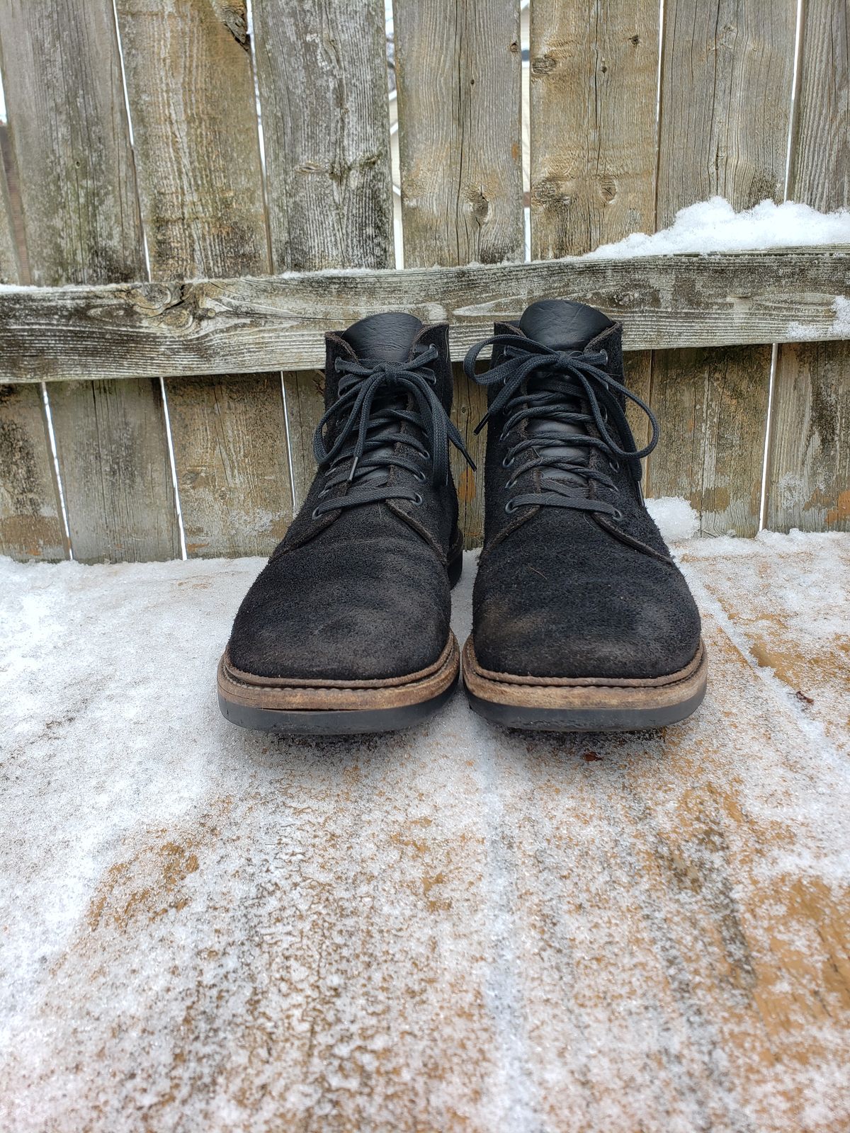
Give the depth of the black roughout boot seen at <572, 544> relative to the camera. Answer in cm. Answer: 48.9
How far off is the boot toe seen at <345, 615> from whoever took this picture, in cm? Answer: 44.6
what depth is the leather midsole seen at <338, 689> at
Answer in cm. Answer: 42.2
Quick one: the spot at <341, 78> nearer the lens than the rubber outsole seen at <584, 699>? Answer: nope
